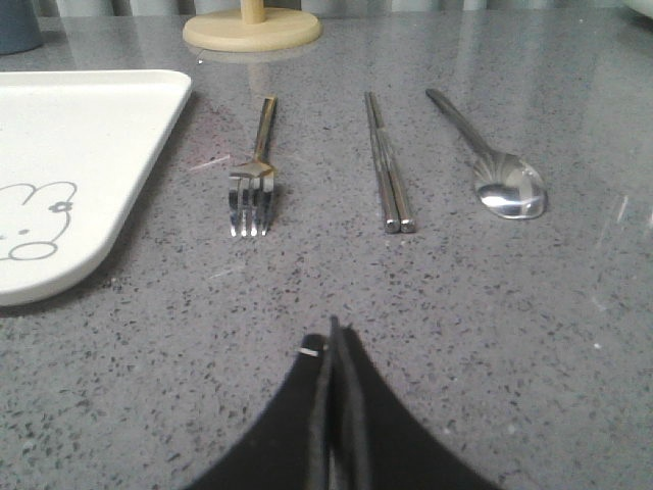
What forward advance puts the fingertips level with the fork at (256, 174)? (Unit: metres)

~0.161m

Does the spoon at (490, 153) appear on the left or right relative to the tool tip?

right

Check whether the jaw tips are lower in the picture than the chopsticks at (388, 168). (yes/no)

yes

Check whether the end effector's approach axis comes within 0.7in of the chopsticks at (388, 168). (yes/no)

no

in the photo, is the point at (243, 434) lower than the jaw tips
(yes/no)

yes

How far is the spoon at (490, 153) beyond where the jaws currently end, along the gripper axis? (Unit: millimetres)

~205mm

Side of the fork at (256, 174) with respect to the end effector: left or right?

left

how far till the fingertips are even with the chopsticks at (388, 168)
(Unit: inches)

~7.1in

